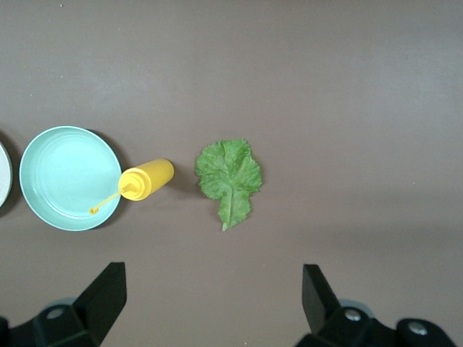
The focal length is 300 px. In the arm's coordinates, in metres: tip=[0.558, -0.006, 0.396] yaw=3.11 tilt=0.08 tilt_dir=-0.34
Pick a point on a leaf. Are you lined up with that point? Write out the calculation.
Leaf: at (229, 172)
Where the gripper would land: (244, 175)
Gap right in the picture ≈ -0.027 m
Gap up in the picture ≈ 0.005 m
Picture right, in the arm's axes = (cos(yaw), sin(yaw)) = (cos(3.11), sin(3.11)) = (-1.000, 0.032)
Picture up, in the arm's axes = (-sin(yaw), cos(yaw)) = (-0.032, -1.000)
Move = gap right × picture right + gap up × picture up = -0.027 × (-1.000, 0.032) + 0.005 × (-0.032, -1.000) = (0.027, -0.006) m
Goal = tip + move = (0.558, -0.006) + (0.027, -0.006) = (0.585, -0.012) m
Distance to move = √(0.027² + (-0.006)²) = 0.028 m
Lined up (within 0.02 m)? 0.028 ≥ 0.02, so no
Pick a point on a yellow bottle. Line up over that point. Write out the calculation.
Yellow bottle: at (138, 181)
Where the gripper would land: (244, 175)
Gap right in the picture ≈ -0.140 m
Gap up in the picture ≈ 0.010 m
Picture right, in the arm's axes = (cos(yaw), sin(yaw)) = (cos(3.11), sin(3.11)) = (-1.000, 0.032)
Picture up, in the arm's axes = (-sin(yaw), cos(yaw)) = (-0.032, -1.000)
Move = gap right × picture right + gap up × picture up = -0.140 × (-1.000, 0.032) + 0.010 × (-0.032, -1.000) = (0.140, -0.014) m
Goal = tip + move = (0.558, -0.006) + (0.140, -0.014) = (0.698, -0.020) m
Distance to move = √(0.140² + (-0.014)²) = 0.141 m
Lined up to begin with (within 0.02 m)? 0.141 ≥ 0.02, so no
